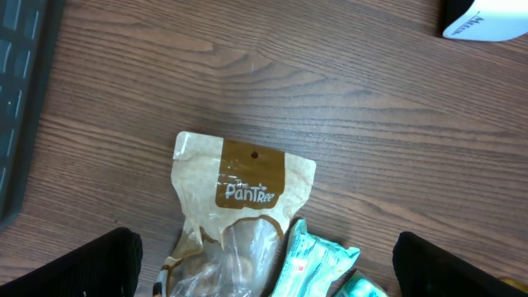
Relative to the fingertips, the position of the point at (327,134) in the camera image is higher.
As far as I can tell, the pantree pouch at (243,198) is 10 inches from the camera.
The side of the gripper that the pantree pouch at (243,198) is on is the left.
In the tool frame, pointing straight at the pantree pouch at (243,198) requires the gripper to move down.
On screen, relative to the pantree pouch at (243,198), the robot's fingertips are lower.
